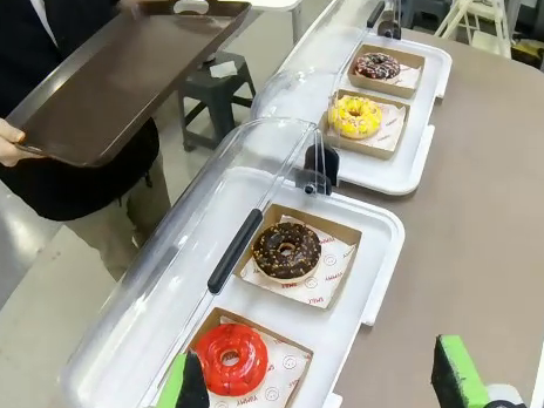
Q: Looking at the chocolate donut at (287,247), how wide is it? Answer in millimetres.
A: 96 millimetres
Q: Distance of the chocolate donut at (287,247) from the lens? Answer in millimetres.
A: 605 millimetres
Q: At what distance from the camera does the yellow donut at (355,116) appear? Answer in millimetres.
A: 796 millimetres
